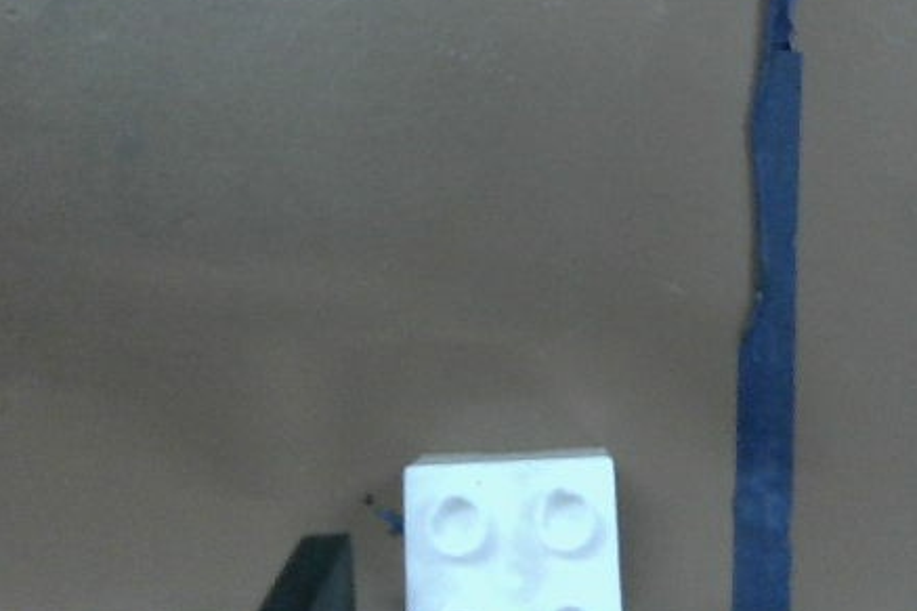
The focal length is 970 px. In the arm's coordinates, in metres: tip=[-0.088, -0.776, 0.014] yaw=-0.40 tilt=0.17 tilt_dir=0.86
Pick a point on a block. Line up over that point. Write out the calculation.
Block: at (510, 534)
Spot straight below the gripper: (643, 552)
Offset right in the picture: about -0.022 m
Offset up in the picture: about 0.009 m
Picture right, in the arm's axes = (cos(yaw), sin(yaw)) = (cos(-0.40), sin(-0.40)) = (0.921, -0.389)
Picture up, in the arm's axes = (-sin(yaw), cos(yaw)) = (0.389, 0.921)
Move = offset right * picture right + offset up * picture up = -0.022 * (0.921, -0.389) + 0.009 * (0.389, 0.921) = (-0.017, 0.017) m
Target = tip + move = (-0.088, -0.776) + (-0.017, 0.017) = (-0.105, -0.759) m
Distance to move = sqrt((-0.017)^2 + 0.017^2) = 0.024 m
Lined up before moving (within 0.02 m)? 0.024 >= 0.02, so no
